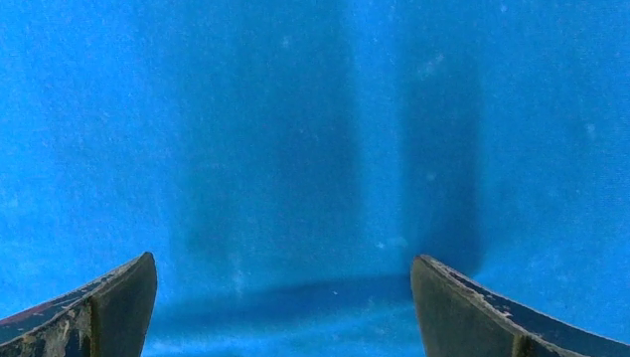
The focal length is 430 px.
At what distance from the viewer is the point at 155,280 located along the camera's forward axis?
5.63 inches

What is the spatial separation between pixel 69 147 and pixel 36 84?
2.6cm

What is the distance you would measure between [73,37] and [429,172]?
13.3 centimetres

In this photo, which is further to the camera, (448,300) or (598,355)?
(448,300)

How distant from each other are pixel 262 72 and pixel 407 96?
48 mm

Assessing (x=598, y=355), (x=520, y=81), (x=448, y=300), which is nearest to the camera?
(x=598, y=355)

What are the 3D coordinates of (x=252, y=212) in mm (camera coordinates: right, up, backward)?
(-23, -13, -157)

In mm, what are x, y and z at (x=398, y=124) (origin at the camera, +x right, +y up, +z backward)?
(27, 17, -144)

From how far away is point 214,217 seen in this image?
6.25 inches

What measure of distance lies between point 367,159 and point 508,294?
7.0cm

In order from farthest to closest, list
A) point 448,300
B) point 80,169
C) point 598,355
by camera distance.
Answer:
point 80,169, point 448,300, point 598,355

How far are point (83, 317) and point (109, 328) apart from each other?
0.015 m

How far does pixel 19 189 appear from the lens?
0.165 meters

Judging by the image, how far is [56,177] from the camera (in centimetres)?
16.2

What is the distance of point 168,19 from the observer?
14.5 cm

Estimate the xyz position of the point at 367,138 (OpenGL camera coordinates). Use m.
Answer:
(0.017, 0.013, -0.146)

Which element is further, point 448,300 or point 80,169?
point 80,169

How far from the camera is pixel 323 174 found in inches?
5.93

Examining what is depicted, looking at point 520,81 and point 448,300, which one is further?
point 520,81

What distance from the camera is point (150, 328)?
0.174 m

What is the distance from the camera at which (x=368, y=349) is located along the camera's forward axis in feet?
0.535

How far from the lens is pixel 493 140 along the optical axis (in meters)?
0.142

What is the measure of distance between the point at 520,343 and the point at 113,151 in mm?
144
